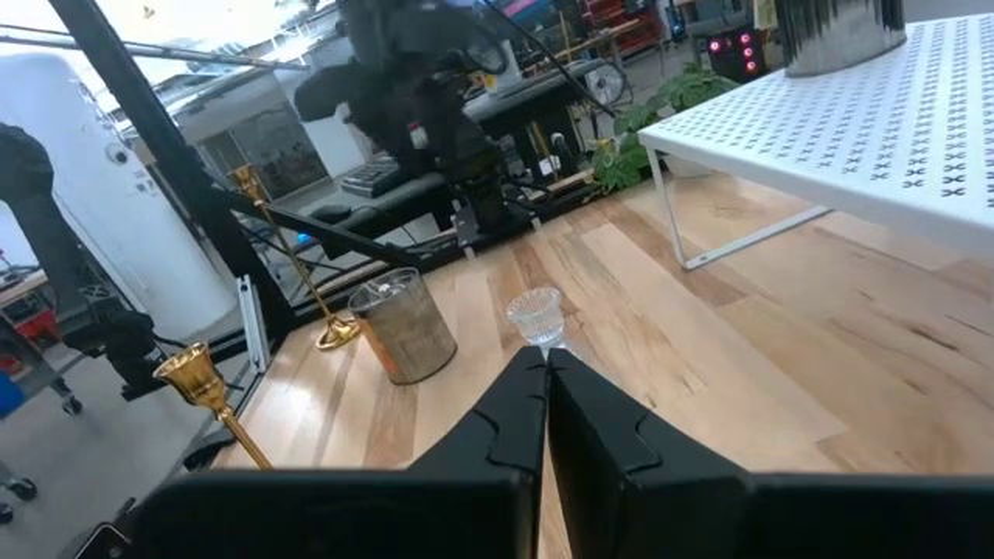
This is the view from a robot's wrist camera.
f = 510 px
(1) How far does the tall gold holder seen at (188,371) sit from the gripper fingertips?
Solution: around 10.6 inches
